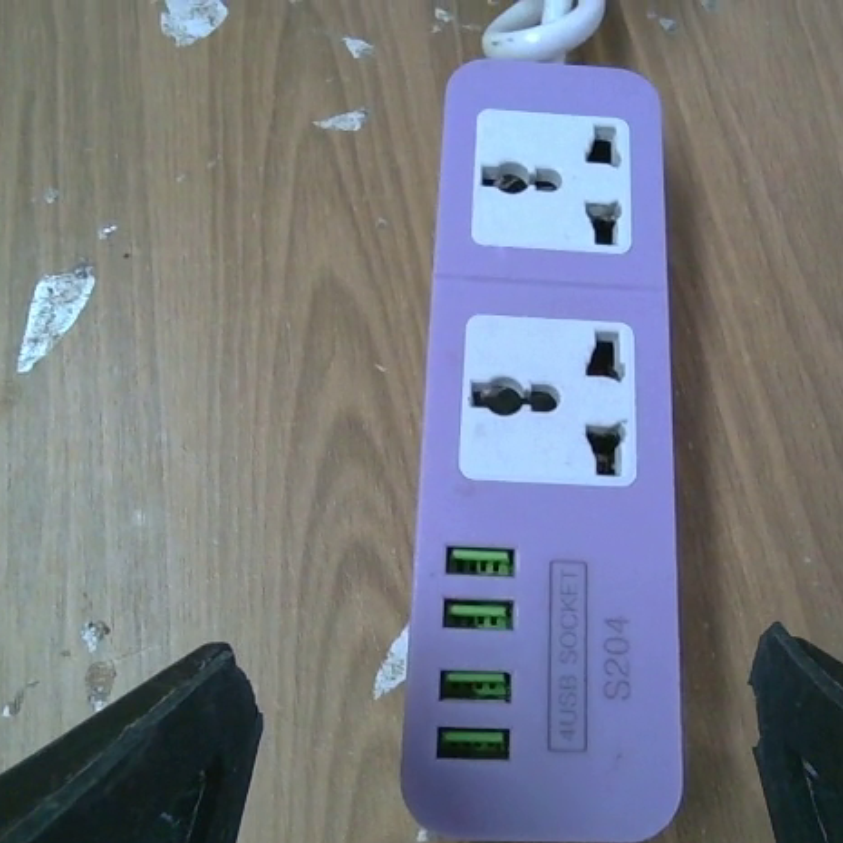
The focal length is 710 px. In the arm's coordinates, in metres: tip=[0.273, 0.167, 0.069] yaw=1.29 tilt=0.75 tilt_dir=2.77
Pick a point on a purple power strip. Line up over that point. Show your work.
Purple power strip: at (573, 760)
Spot straight below the gripper: (492, 674)
Error right in the picture ~ 0.013 m
Error up in the picture ~ -0.014 m
Picture right, in the arm's axes = (cos(yaw), sin(yaw)) = (cos(1.29), sin(1.29)) = (0.277, 0.961)
Picture up, in the arm's axes = (-sin(yaw), cos(yaw)) = (-0.961, 0.277)
Move = error right * picture right + error up * picture up = 0.013 * (0.277, 0.961) + (-0.014) * (-0.961, 0.277) = (0.017, 0.009) m
Goal = tip + move = (0.273, 0.167) + (0.017, 0.009) = (0.290, 0.176) m
Length of the move = sqrt(0.017**2 + 0.009**2) = 0.019 m
Lined up before moving (within 0.02 m)? 0.019 < 0.02, so yes
